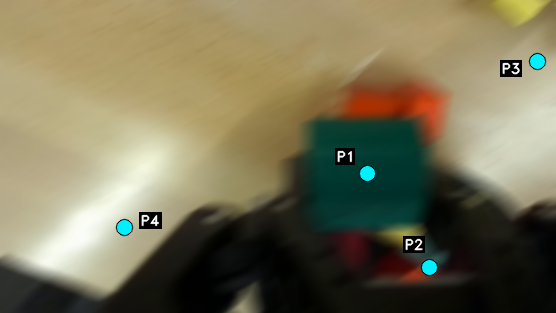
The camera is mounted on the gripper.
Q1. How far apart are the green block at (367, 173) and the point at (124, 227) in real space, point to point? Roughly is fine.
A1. 242 mm

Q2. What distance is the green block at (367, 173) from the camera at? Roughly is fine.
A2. 146 mm

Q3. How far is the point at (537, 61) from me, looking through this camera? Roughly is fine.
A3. 256 mm

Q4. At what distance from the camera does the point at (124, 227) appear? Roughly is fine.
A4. 330 mm

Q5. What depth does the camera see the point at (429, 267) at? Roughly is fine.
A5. 284 mm

